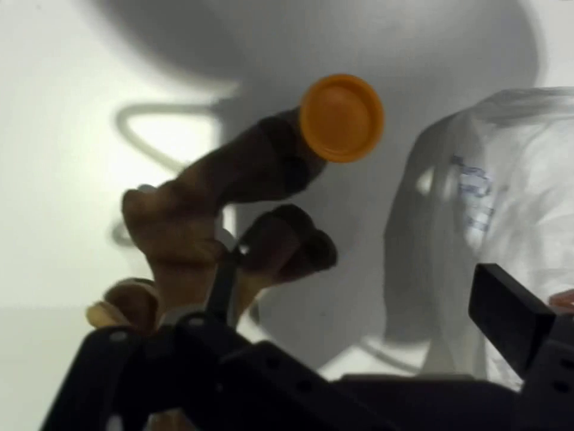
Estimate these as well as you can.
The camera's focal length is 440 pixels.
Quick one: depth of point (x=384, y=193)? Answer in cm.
about 33.0 cm
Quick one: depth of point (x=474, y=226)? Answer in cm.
about 27.4 cm
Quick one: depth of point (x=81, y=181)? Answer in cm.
about 30.0 cm
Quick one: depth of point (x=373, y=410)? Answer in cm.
about 8.3 cm
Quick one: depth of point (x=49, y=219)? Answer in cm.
about 30.2 cm
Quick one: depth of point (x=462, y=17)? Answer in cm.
about 31.3 cm
